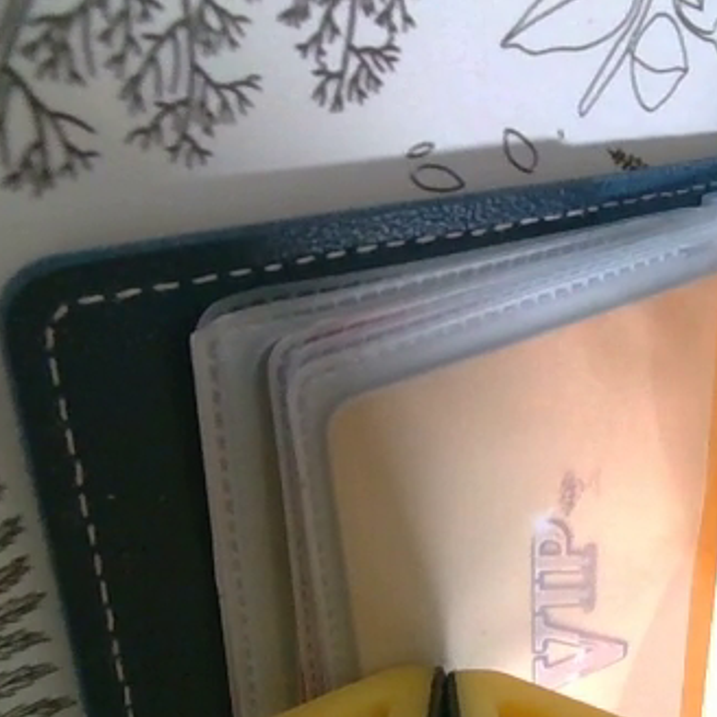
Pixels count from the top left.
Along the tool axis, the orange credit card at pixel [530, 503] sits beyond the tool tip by 1 cm.
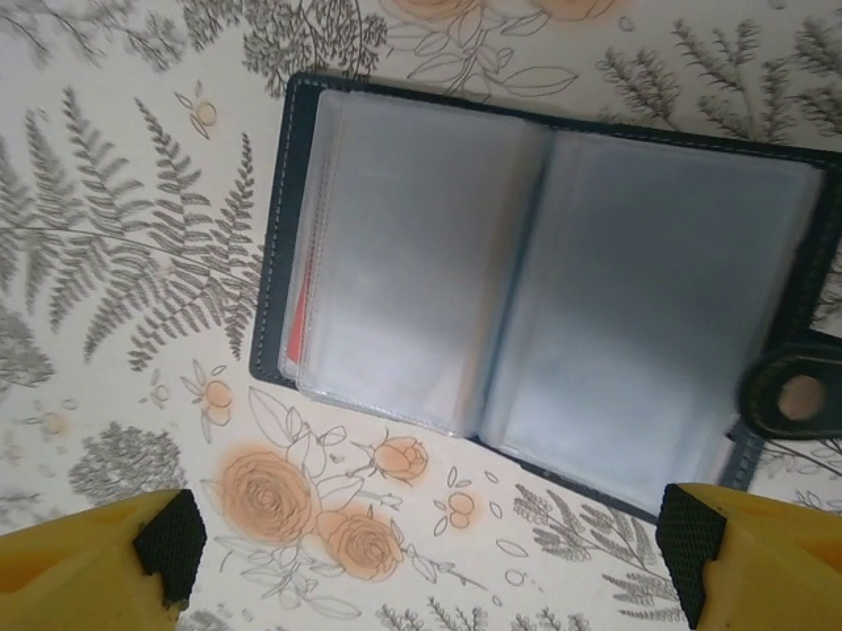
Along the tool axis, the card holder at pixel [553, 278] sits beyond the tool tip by 7 cm.
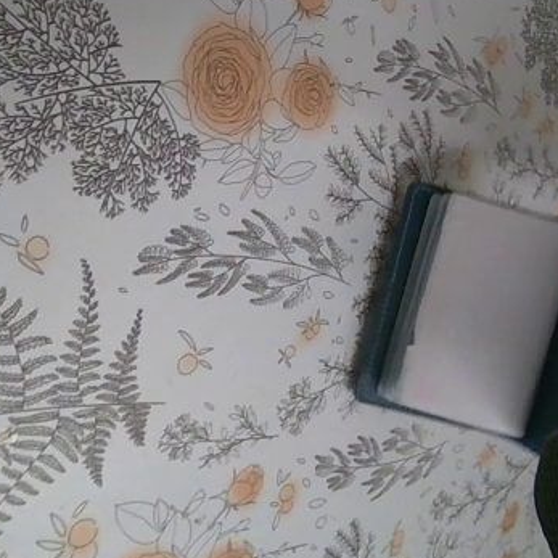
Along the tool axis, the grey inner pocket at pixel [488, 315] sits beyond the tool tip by 16 cm.
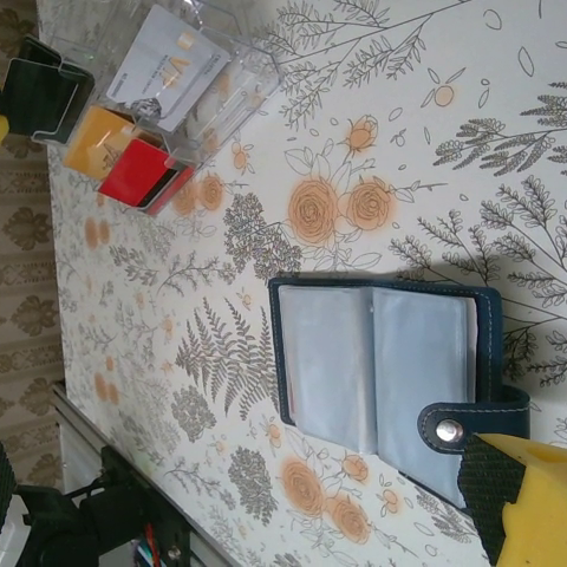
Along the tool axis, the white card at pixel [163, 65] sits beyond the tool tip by 27 cm.
